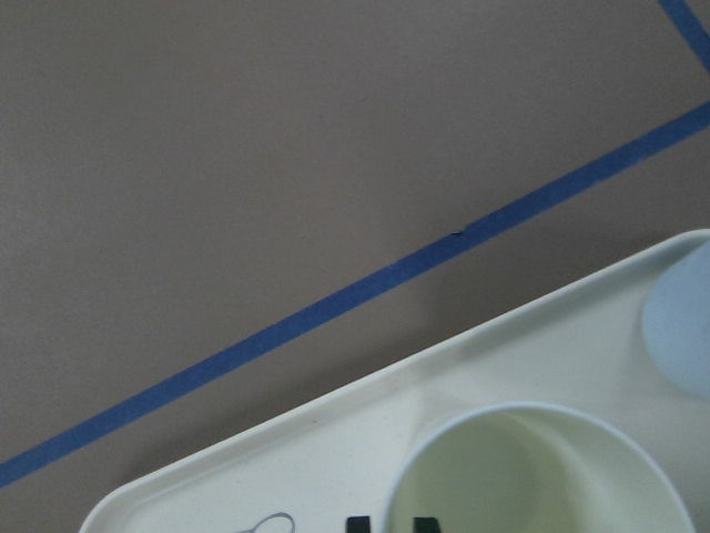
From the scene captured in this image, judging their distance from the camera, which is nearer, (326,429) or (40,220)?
(326,429)

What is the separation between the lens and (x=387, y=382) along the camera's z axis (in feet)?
0.690

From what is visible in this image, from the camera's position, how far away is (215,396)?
0.222 metres

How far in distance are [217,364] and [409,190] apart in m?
0.114

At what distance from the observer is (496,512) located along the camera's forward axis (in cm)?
20.5

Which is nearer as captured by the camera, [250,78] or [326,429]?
[326,429]

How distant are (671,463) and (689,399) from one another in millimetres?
26

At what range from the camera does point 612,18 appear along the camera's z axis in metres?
0.233

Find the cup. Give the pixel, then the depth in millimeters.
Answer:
[533, 476], 205 millimeters

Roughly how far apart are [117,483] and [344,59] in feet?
0.705

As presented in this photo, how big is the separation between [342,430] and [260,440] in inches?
1.34

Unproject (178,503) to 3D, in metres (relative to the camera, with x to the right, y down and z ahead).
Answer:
(-0.074, 0.097, 0.214)

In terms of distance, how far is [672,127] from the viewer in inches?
8.75

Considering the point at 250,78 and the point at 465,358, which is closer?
the point at 465,358

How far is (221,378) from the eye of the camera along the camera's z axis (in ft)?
0.733

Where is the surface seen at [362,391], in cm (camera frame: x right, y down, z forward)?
(0.3, 4.9, 20.9)

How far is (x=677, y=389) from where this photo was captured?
20.3 cm

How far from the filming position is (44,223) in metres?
0.244
